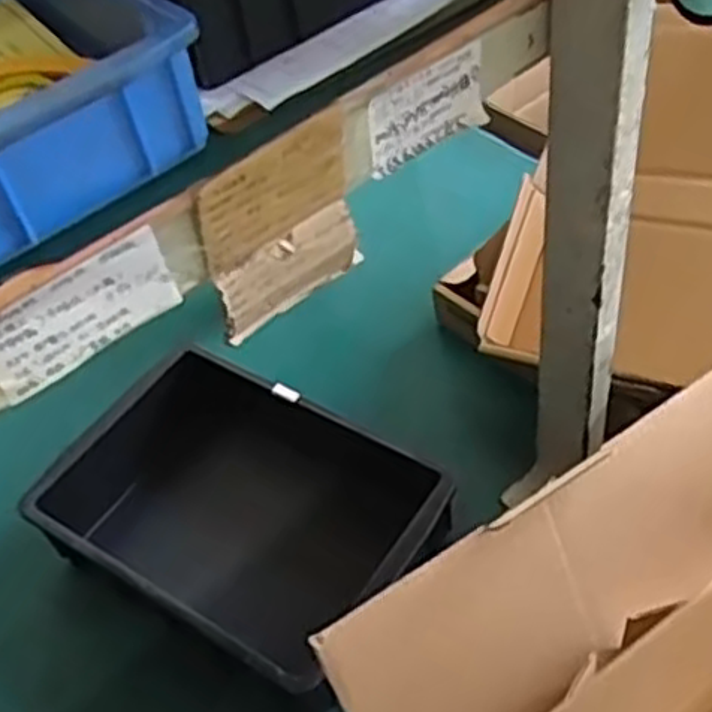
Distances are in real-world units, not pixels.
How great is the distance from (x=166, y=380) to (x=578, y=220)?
395 millimetres

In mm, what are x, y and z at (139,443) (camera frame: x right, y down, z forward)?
(-183, 74, 815)

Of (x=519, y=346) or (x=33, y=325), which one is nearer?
(x=33, y=325)

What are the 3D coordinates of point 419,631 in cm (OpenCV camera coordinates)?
(3.8, 16.1, 55.4)

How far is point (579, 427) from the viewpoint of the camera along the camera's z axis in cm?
72.0

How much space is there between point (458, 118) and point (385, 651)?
0.303 metres

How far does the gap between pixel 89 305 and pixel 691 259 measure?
53.0 centimetres

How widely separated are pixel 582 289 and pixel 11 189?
0.385 metres

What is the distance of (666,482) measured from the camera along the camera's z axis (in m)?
0.600

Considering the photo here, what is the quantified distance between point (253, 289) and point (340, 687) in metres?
0.237

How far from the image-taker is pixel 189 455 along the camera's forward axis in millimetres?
827

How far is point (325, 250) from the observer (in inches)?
18.91

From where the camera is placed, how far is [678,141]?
0.806 meters

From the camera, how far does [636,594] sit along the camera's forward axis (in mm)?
612

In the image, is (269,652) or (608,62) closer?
(608,62)

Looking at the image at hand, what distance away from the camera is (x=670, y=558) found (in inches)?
24.30

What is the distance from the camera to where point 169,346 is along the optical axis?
2.801ft

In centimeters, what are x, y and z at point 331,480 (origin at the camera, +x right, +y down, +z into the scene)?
(-2.1, 11.1, 84.3)

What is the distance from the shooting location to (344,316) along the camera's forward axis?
0.969 meters

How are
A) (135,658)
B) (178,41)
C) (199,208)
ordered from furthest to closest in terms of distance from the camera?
(135,658) > (199,208) > (178,41)

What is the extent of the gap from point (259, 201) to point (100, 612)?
0.453 metres

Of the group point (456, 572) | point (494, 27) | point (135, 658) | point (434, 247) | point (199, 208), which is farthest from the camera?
point (434, 247)

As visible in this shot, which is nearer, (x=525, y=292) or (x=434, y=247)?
(x=525, y=292)
